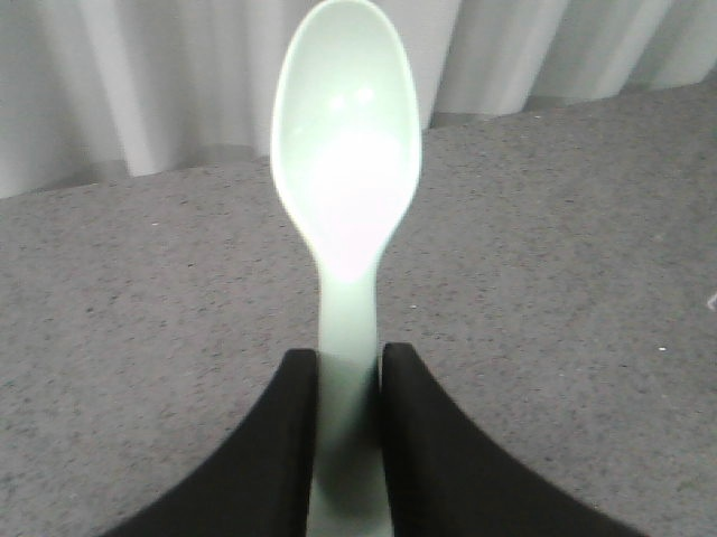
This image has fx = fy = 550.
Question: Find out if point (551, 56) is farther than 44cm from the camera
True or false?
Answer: True.

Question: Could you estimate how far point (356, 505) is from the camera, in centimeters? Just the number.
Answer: 10.8

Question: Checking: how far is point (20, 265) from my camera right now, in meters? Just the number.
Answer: 0.481

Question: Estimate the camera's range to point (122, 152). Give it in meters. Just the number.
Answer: 0.562

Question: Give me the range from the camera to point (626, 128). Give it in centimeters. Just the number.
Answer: 64.8

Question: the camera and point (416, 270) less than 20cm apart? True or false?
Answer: False.

